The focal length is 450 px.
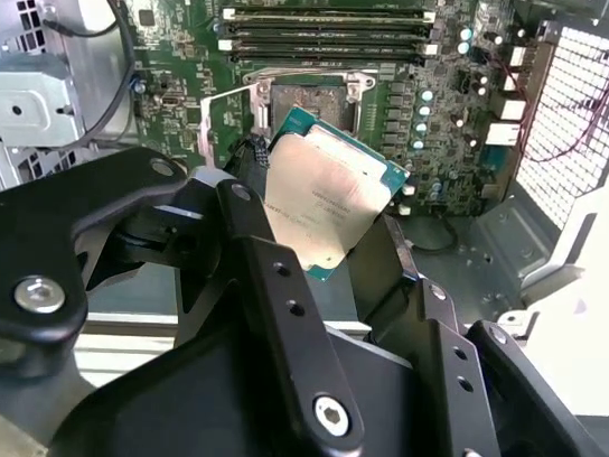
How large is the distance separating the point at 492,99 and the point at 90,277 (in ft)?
1.105

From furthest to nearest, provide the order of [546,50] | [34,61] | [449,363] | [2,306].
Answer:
[546,50] → [34,61] → [449,363] → [2,306]

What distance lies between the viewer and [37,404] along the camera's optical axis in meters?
0.060

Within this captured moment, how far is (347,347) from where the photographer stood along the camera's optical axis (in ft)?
0.295

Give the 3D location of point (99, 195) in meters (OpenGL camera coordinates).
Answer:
(-0.041, 0.007, -0.087)

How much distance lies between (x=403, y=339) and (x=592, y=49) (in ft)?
0.810

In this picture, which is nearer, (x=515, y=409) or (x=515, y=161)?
(x=515, y=409)

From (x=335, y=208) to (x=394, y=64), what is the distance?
227 mm

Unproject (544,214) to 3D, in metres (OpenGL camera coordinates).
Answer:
(0.164, 0.010, -0.310)

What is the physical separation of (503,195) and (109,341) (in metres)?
0.321

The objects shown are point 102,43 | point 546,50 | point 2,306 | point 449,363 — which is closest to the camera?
point 2,306

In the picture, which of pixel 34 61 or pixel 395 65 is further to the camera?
pixel 395 65

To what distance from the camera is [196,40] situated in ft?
1.084

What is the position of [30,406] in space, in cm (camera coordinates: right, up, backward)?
(-3.8, -2.5, -5.9)

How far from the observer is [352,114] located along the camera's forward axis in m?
0.361

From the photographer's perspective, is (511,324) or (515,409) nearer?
(515,409)

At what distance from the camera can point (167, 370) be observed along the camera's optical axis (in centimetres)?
6.6

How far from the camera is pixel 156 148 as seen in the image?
37.8 cm

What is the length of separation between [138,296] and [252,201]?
0.217 metres

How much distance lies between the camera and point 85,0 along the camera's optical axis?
1.071ft

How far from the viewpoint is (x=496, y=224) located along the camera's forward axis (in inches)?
13.41

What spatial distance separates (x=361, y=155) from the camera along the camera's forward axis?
14.7 cm

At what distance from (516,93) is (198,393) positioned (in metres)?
0.343
